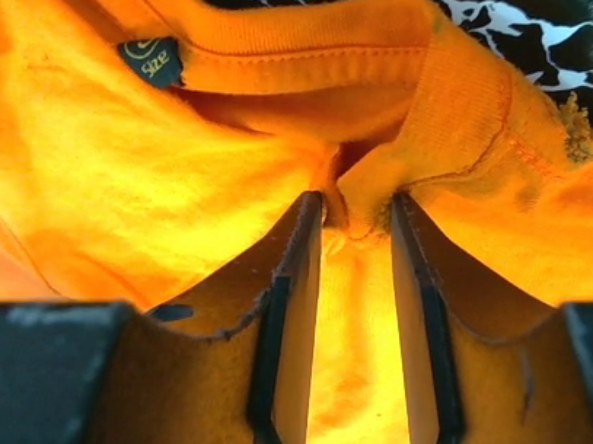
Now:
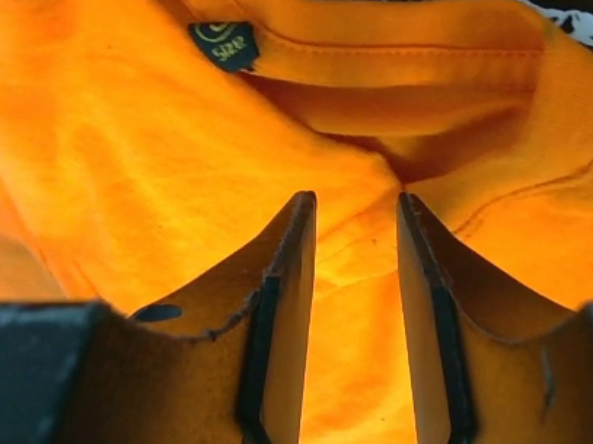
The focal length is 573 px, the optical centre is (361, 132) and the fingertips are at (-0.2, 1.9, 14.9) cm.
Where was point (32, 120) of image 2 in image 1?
out of view
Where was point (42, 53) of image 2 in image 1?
out of view
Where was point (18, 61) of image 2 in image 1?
out of view
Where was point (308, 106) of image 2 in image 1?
[242, 115]
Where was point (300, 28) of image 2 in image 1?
[221, 40]
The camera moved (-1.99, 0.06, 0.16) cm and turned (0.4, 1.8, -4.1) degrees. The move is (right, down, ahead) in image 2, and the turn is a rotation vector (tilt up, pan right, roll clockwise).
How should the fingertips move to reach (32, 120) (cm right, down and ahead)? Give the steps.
Match in image 1: out of view, so can't triangulate
Depth ≈ 16.8 cm
Right of the camera = (x - centre x) × depth / focal length = (32 - 361) × 16.8 / 573 = -9.6 cm
Down from the camera = (y - centre y) × depth / focal length = (120 - 132) × 16.8 / 573 = -0.4 cm
From the fingertips = (right, down, depth) - fingertips = (-9.6, -0.4, 16.8) - (-0.2, 1.9, 14.9) = (-9.4, -2.3, 1.9) cm
Between the fingers? no
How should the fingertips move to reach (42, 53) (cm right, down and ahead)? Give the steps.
Match in image 1: out of view, so can't triangulate
Depth ≈ 14.7 cm
Right of the camera = (x - centre x) × depth / focal length = (42 - 361) × 14.7 / 573 = -8.2 cm
Down from the camera = (y - centre y) × depth / focal length = (53 - 132) × 14.7 / 573 = -2.0 cm
From the fingertips = (right, down, depth) - fingertips = (-8.2, -2.0, 14.7) - (-0.2, 1.9, 14.9) = (-8.0, -3.9, -0.2) cm
Between the fingers? no
